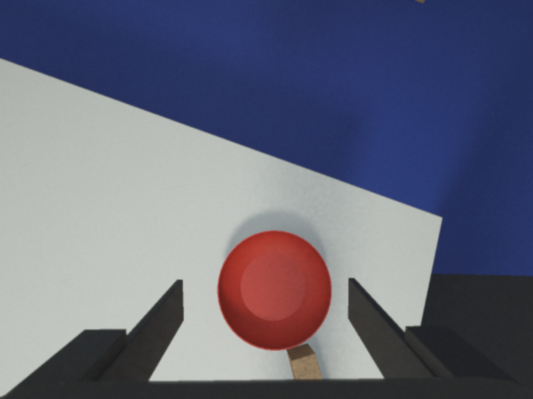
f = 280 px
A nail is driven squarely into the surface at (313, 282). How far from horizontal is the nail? 55 deg.
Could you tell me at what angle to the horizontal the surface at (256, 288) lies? 0 deg.
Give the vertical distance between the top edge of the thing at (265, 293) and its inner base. 33 mm.
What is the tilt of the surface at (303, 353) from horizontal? 89 deg.
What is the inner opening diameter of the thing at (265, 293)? 143 mm.
